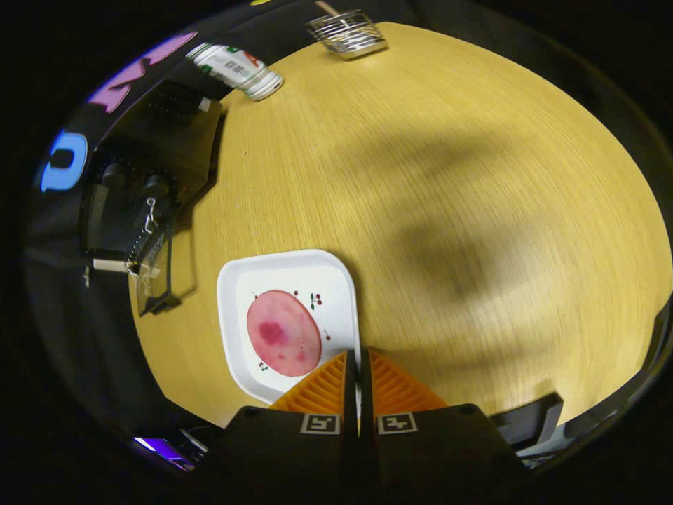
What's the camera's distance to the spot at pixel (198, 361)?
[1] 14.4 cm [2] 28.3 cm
[2] 28.3 cm
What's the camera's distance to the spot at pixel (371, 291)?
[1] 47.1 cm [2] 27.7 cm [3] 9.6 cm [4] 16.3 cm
[4] 16.3 cm
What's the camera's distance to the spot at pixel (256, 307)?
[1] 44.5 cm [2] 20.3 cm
[2] 20.3 cm
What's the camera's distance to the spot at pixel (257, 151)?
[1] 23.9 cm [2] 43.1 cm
[1] 23.9 cm
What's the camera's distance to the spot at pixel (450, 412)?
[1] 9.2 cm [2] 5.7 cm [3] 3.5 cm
[2] 5.7 cm
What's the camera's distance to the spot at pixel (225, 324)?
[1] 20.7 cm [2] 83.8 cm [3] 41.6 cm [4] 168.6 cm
[1] 20.7 cm
